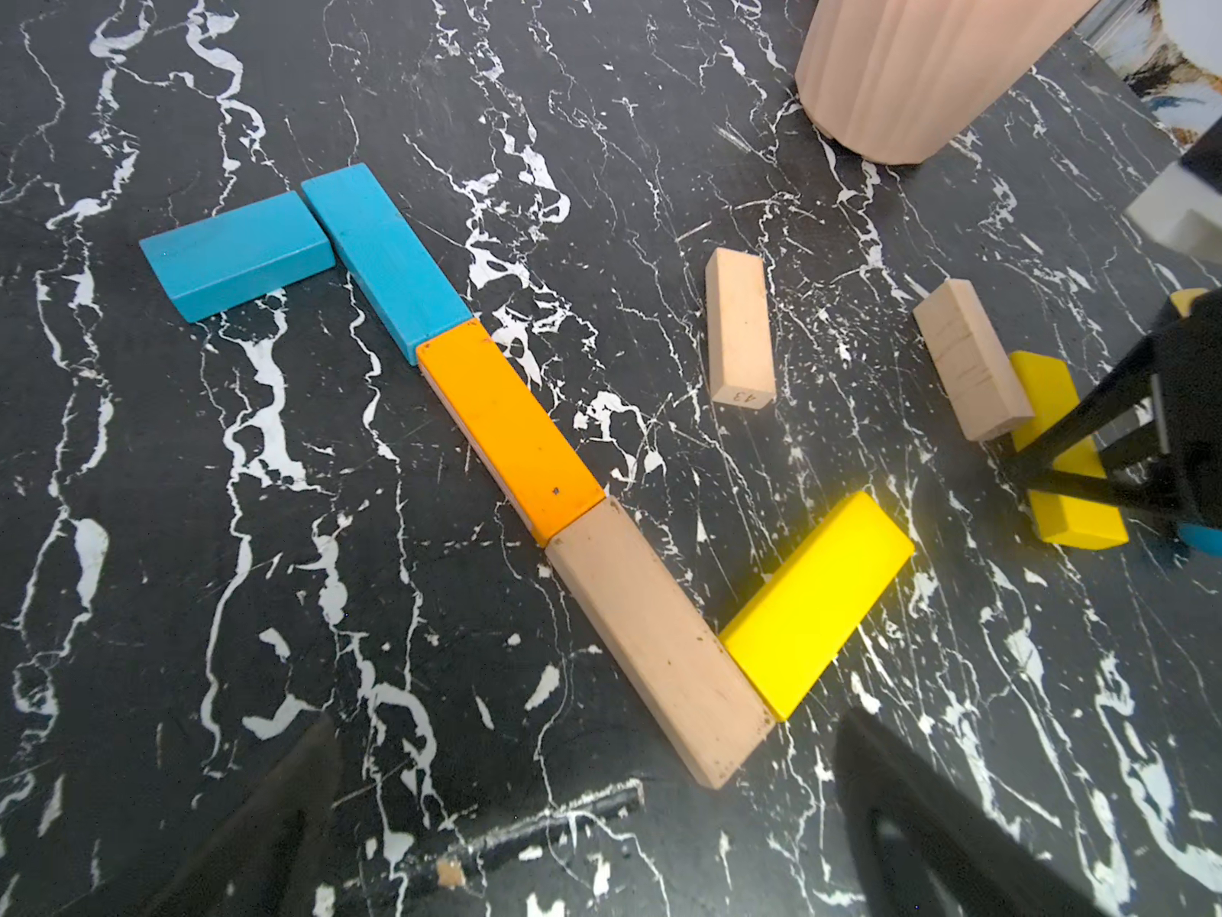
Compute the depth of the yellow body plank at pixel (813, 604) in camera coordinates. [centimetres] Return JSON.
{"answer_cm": 18.5}

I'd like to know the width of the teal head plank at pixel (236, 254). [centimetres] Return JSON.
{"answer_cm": 3.3}

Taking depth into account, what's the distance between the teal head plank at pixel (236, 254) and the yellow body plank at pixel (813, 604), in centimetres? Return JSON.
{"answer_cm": 25.0}

